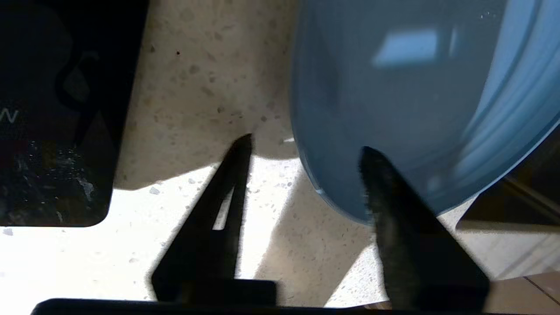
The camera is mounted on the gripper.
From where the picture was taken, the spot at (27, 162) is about 9 cm away.
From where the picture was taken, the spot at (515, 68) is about 18 cm away.
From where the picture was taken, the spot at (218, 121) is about 12 cm away.
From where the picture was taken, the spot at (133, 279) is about 14 cm away.
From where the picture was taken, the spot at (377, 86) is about 14 cm away.
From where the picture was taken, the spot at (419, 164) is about 18 cm away.
